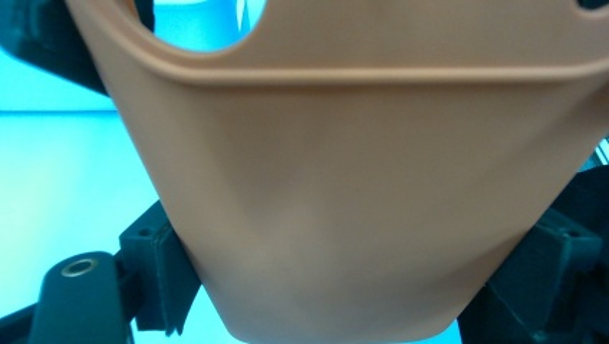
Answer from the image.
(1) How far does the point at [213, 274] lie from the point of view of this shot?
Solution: 7.7 centimetres
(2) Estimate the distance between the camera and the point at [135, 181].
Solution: 21.3 centimetres
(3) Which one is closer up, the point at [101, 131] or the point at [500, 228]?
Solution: the point at [500, 228]
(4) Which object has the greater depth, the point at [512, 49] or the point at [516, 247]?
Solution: the point at [516, 247]
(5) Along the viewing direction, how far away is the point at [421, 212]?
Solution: 6.2 centimetres
